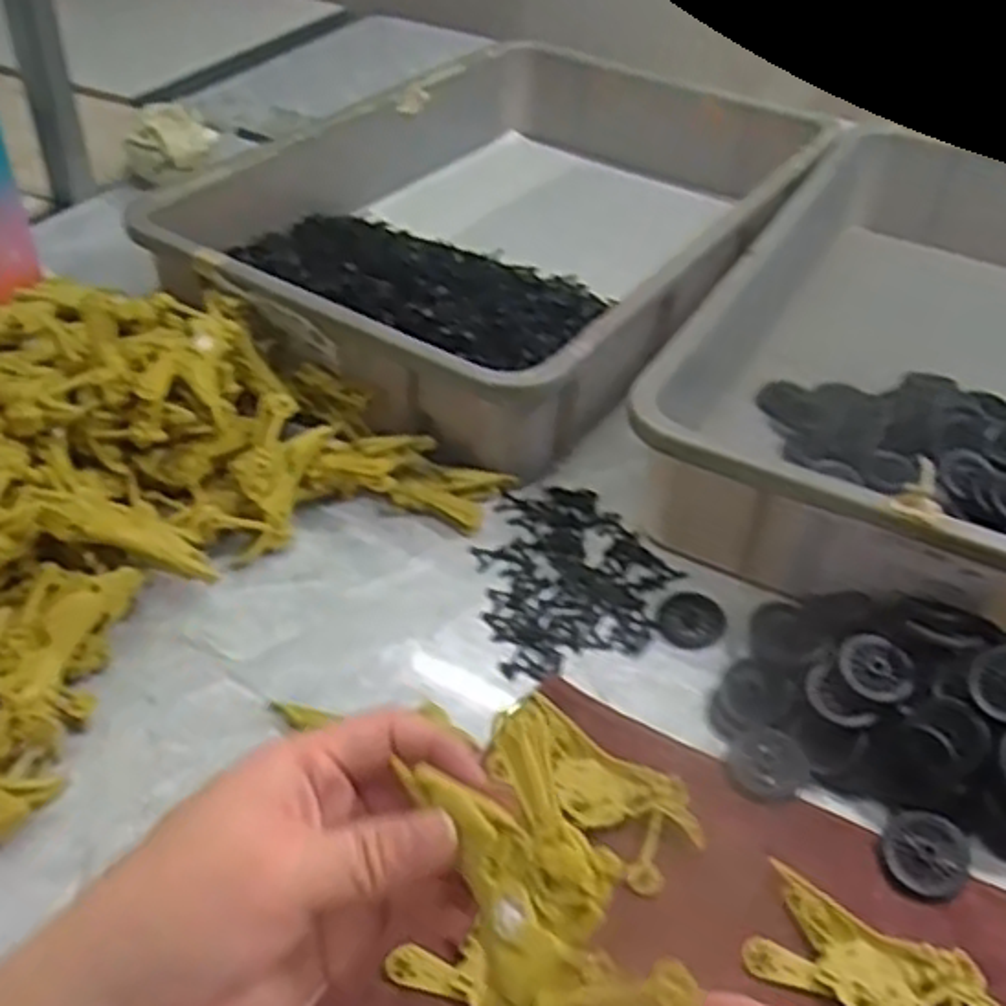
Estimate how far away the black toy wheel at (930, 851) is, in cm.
47.1
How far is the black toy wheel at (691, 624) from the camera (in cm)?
58.4
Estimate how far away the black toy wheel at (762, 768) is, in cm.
50.9
